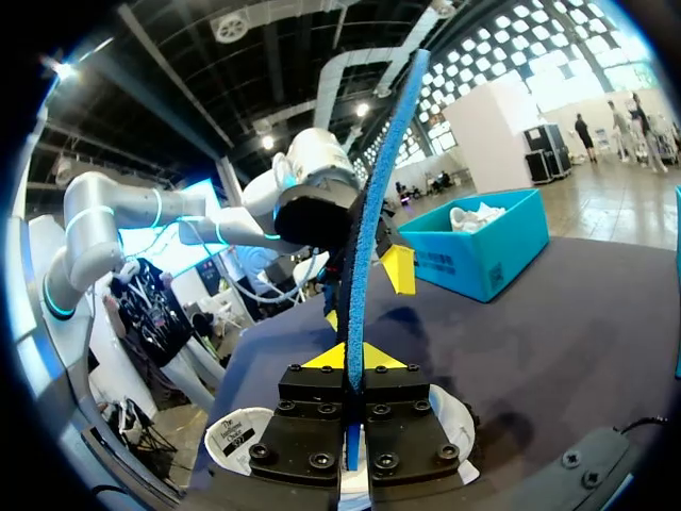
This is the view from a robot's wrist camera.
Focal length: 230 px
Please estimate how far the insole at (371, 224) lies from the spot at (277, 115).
6.92 m
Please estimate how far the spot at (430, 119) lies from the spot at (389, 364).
7.77 m
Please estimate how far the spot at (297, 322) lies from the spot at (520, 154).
5.45 m
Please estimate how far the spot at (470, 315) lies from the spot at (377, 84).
7.50 m
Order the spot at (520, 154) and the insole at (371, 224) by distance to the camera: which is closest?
The insole at (371, 224)
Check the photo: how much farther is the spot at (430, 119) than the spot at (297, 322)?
5.17 m
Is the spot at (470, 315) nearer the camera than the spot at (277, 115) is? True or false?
True
